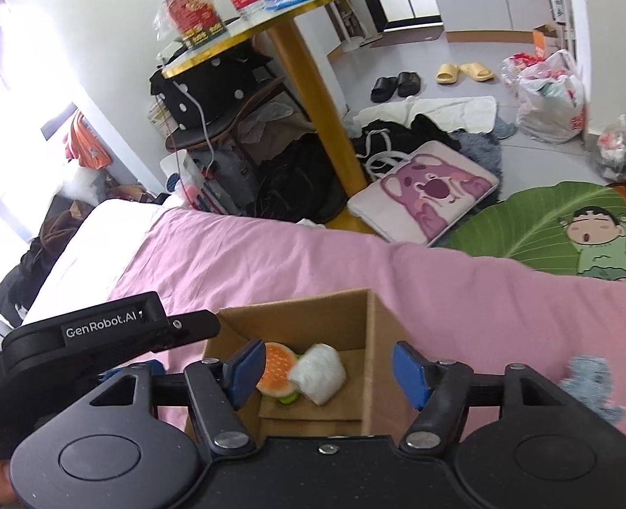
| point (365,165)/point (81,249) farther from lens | point (365,165) |
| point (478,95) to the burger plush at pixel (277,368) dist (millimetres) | 1466 |
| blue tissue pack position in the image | No blue tissue pack in view |
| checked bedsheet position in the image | Checked bedsheet not found |
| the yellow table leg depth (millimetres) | 780 |
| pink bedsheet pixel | (472,303) |
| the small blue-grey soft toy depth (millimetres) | 149 |
